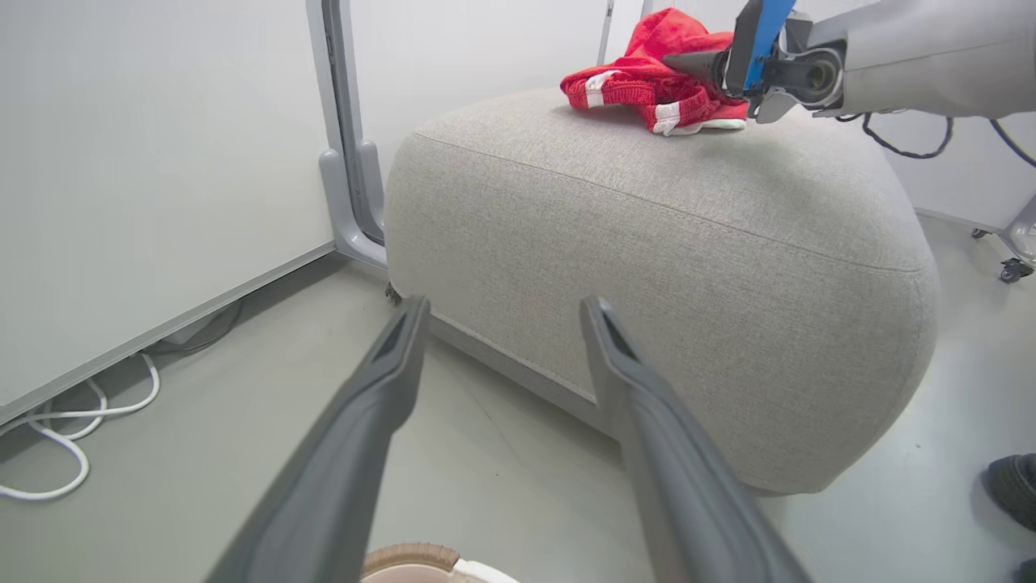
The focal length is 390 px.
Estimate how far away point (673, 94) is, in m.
0.39
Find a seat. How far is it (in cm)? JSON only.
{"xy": [647, 243], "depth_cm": 32.3}
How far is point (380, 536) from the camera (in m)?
0.41
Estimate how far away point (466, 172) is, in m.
0.41
